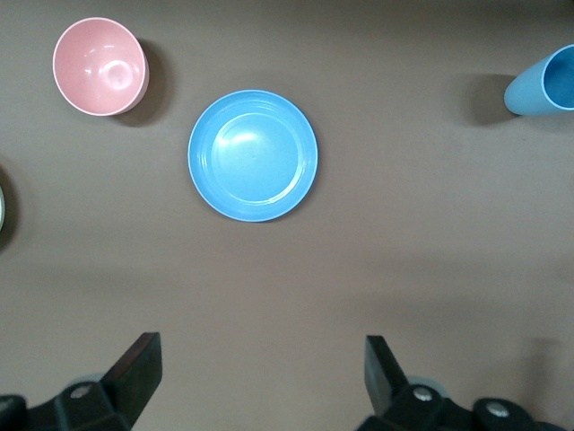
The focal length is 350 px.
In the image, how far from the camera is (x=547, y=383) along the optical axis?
1.886 feet

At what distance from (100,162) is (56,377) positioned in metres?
0.392

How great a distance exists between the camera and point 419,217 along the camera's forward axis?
55.1 cm

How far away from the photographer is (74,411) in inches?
3.83

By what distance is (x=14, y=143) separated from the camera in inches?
22.30

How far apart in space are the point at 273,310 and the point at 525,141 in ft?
1.572

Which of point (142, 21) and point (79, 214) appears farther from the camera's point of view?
point (79, 214)

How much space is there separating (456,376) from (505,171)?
0.346 m

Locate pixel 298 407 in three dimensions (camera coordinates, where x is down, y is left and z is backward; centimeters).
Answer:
(33.1, -1.6, -59.9)

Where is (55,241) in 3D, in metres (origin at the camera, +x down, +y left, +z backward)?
(0.042, 0.397, -0.583)

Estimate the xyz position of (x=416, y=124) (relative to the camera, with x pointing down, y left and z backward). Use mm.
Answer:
(-143, -197, -535)

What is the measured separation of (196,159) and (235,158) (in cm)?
6.0

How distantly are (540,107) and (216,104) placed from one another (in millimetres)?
450

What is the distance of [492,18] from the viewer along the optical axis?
20.20 inches

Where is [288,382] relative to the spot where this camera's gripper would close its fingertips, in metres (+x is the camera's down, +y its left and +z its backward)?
(0.226, -0.009, -0.431)

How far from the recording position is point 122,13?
0.535m

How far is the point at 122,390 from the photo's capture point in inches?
4.54

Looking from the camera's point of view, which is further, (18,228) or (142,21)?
(18,228)

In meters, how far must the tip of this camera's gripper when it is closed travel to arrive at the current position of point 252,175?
0.408

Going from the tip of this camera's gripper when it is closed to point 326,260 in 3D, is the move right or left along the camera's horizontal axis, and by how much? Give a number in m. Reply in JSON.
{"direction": "right", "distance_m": 0.072}

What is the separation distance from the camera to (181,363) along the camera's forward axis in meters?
0.599

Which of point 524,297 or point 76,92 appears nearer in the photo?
point 76,92

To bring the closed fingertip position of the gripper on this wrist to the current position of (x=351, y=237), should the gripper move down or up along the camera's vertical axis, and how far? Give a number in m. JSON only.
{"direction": "up", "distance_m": 0.027}

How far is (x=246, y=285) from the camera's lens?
577 mm

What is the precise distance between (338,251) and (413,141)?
0.209 metres
